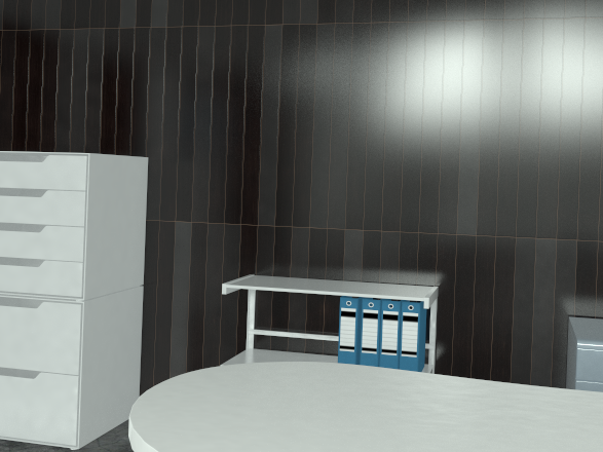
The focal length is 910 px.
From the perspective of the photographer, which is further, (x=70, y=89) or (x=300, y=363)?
(x=70, y=89)

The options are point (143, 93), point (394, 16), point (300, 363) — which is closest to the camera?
point (300, 363)

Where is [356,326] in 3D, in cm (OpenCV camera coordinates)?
(21, 38, 356)

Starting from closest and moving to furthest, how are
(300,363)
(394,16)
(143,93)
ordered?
(300,363)
(394,16)
(143,93)

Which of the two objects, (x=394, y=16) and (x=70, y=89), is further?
(x=70, y=89)

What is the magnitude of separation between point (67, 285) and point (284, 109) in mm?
1184

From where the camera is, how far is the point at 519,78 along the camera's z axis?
3.70 m

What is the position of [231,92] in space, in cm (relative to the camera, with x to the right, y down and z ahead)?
(-31, -59, 398)

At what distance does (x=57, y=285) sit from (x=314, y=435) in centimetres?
247

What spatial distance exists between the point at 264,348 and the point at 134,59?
1.43 metres

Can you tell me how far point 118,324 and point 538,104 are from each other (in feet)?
6.41

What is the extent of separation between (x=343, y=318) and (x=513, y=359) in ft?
2.41

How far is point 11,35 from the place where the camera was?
4.22 metres

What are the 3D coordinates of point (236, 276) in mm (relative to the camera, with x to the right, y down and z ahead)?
(-285, 223, 4007)

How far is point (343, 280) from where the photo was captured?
388cm

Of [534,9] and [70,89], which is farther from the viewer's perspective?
[70,89]

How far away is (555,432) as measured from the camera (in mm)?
1367

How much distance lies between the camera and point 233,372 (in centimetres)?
167

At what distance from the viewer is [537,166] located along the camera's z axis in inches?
145

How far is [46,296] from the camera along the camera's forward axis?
357 cm

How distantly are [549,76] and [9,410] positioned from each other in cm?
254

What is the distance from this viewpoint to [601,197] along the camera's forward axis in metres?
3.65

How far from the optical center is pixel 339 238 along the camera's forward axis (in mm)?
3892
